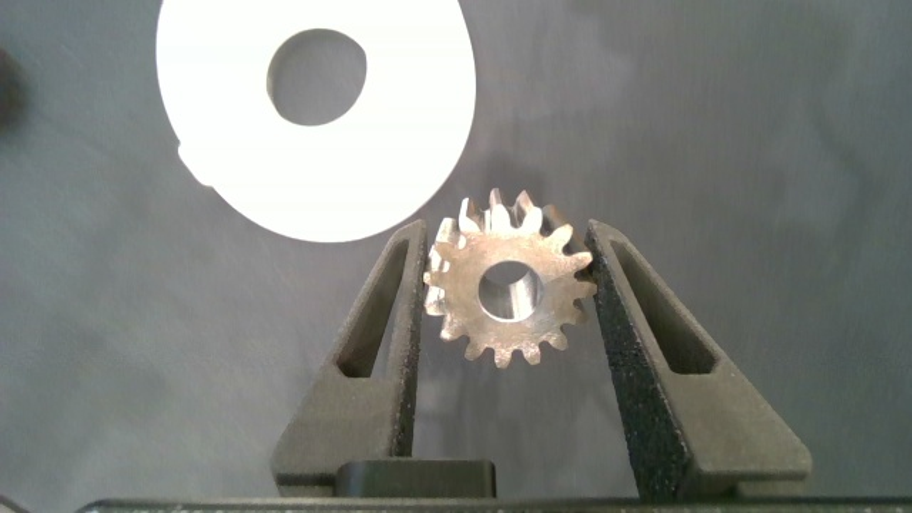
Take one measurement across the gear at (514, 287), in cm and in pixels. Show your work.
Real size ≈ 3.7 cm
Edges: (439, 232), (563, 324)
Apparent size = √((563 − 439)² + (324 − 232)²) = 154 px
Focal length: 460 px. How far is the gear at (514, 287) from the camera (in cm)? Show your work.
Depth = focal length × real size / apparent size = 460 × 3.7 / 154 = 11.1 cm
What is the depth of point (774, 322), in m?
0.21
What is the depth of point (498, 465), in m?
0.23
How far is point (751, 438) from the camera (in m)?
0.07
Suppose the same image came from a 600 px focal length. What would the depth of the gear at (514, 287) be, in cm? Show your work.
Depth = focal length × real size / apparent size = 600 × 3.7 / 154 = 14.4 cm
